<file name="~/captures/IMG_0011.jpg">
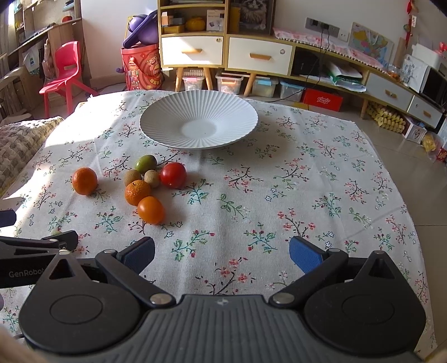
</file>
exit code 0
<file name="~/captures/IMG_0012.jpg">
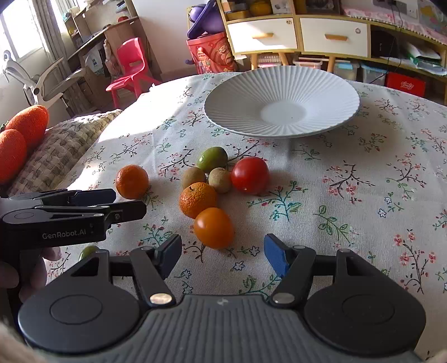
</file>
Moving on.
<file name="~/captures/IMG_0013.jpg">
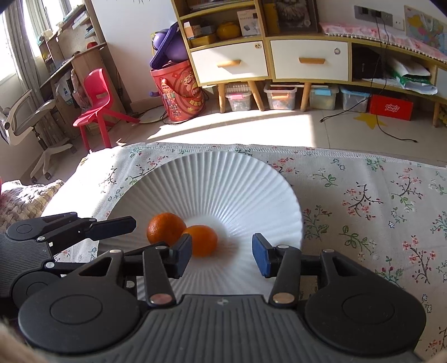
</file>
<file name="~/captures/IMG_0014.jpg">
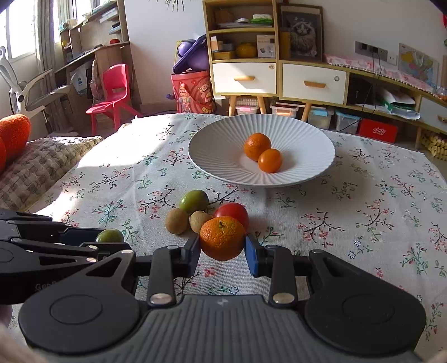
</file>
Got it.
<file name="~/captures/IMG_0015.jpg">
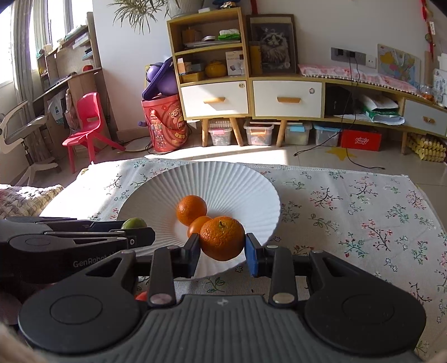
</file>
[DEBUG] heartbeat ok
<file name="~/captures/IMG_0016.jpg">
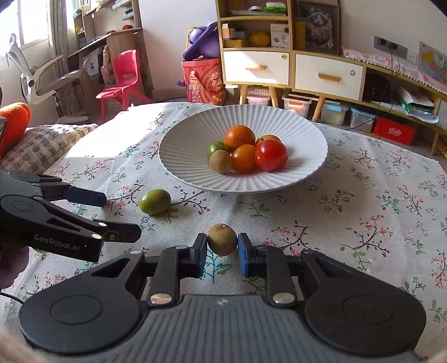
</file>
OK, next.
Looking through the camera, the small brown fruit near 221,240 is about 13 cm away.
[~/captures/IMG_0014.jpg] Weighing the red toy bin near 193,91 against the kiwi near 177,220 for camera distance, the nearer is the kiwi.
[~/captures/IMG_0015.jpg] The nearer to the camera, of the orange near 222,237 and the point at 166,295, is the point at 166,295.
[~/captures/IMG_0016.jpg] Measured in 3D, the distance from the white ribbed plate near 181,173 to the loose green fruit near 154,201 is 4 cm.
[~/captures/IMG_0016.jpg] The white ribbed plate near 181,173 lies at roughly 22 cm from the camera.
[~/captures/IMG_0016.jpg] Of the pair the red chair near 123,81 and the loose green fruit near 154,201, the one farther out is the red chair.
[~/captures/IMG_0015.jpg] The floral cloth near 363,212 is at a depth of 26 cm.
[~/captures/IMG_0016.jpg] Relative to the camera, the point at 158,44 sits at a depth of 130 cm.
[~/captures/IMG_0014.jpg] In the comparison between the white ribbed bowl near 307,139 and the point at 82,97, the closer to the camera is the white ribbed bowl near 307,139.
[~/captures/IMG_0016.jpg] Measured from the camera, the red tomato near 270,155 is 21 cm away.
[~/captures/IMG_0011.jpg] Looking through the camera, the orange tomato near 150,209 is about 24 cm away.
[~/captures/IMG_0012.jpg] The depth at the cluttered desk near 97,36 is 108 cm.
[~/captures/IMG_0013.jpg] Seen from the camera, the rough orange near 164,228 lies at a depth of 18 cm.
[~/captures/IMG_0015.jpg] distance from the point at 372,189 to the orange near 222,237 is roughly 32 cm
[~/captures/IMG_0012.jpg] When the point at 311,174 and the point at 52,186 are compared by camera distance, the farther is the point at 52,186.
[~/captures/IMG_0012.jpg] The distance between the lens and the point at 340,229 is 15 cm.
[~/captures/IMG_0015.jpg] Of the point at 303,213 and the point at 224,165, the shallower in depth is the point at 303,213.
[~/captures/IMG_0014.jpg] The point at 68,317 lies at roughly 4 cm from the camera.
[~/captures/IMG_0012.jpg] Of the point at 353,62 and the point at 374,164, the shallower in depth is the point at 374,164.
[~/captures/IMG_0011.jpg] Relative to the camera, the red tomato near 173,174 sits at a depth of 27 cm.
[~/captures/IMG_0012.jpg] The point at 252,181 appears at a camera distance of 19 cm.
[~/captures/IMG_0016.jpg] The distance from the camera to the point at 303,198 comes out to 22 cm.
